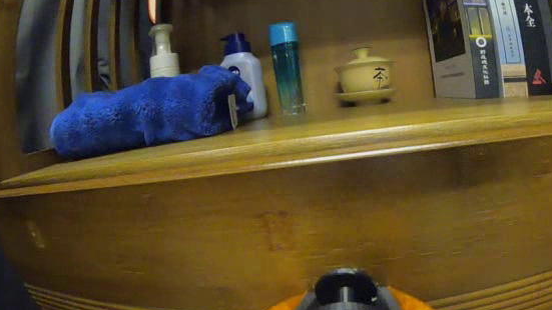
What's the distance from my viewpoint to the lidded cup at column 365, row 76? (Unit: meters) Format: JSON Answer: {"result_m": 0.404}
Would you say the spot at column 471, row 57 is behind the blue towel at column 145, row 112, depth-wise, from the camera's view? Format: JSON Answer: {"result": true}
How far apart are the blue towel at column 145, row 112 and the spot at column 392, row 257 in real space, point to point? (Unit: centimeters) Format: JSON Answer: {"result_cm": 21.7}
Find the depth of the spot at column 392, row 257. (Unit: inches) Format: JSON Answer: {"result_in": 5.2}
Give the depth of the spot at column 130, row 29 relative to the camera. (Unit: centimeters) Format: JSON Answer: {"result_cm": 42.2}
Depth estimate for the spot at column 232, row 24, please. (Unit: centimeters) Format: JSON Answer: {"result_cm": 51.2}
